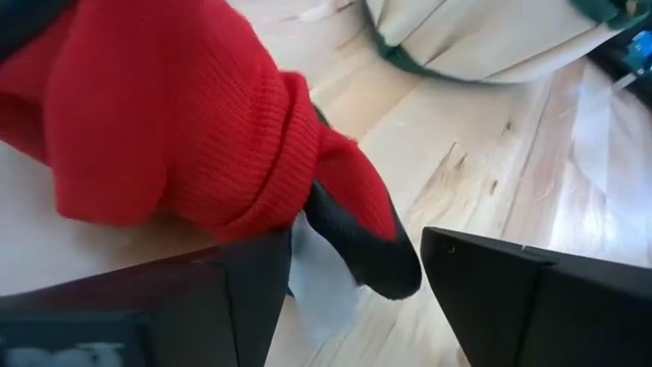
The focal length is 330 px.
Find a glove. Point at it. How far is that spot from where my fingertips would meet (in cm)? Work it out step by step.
Where the fingertips would meet: at (358, 244), depth ≈ 11.0 cm
Glove: at (153, 105), depth ≈ 7.9 cm
Ahead = object depth − fingertip depth = 7.9 − 11.0 = -3.1 cm
Right of the fingertips ≈ -5.2 cm
Down from the fingertips ≈ -3.9 cm
Distance = √(ahead² + right² + down²) = √((-3.1)² + (-5.2)² + (-3.9)²) = 7.2 cm
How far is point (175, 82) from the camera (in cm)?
7.8
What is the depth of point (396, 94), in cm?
21.4
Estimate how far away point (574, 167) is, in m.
0.271
